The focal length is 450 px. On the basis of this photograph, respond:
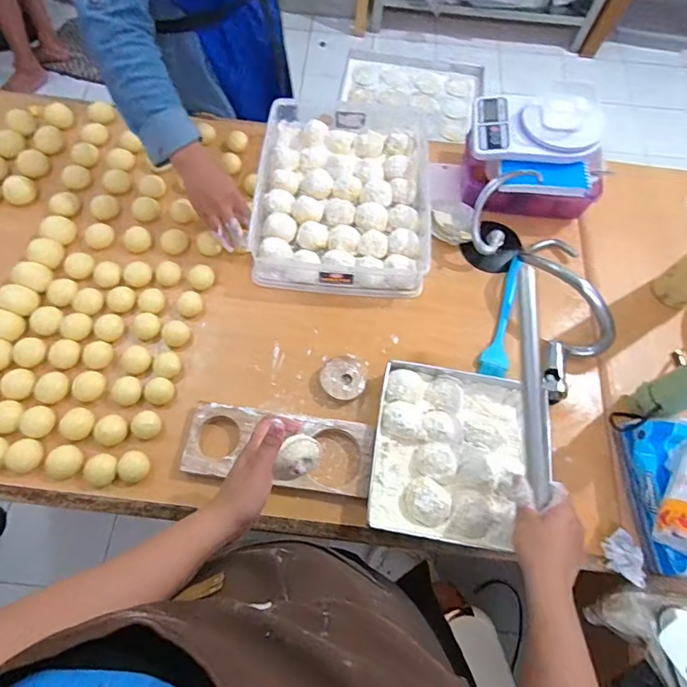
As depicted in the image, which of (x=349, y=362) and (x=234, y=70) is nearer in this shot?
(x=349, y=362)

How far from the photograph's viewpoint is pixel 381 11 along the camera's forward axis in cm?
203.0

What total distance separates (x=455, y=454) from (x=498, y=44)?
2157 mm

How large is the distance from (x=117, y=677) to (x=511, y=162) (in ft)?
2.54

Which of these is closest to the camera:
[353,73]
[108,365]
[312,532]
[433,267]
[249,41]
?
[312,532]

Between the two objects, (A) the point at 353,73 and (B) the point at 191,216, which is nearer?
(B) the point at 191,216

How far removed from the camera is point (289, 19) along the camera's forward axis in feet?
6.79

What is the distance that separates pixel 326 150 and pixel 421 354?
0.41 meters

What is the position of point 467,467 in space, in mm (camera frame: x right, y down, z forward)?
(164, 165, 596)

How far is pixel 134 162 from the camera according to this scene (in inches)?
32.16

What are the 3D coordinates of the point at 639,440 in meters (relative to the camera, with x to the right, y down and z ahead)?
(0.390, 0.128, 0.600)

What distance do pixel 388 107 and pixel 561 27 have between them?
129.4cm

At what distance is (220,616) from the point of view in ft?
0.81

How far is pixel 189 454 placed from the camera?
60.5 cm

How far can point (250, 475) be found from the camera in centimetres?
42.9

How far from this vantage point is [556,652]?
0.41 meters

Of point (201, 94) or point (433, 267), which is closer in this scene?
point (433, 267)

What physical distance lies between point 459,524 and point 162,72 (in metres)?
0.75

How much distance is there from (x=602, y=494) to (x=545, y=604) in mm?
247

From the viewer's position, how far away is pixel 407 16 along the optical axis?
2.04 metres

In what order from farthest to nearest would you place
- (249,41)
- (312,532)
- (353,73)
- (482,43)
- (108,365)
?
(482,43) > (353,73) > (249,41) > (108,365) > (312,532)

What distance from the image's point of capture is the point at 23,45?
69.79 inches

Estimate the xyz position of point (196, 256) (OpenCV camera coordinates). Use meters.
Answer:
(-0.250, -0.148, 0.761)
